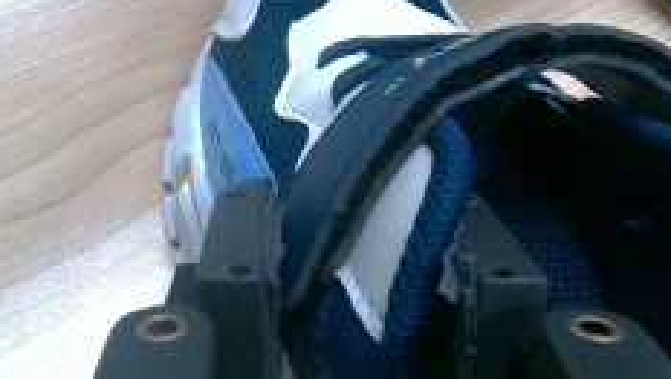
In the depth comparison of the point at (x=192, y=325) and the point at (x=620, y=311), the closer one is the point at (x=192, y=325).
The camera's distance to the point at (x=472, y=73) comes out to 84 millimeters.
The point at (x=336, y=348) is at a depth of 84 millimeters.
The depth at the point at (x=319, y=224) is 85 millimeters.
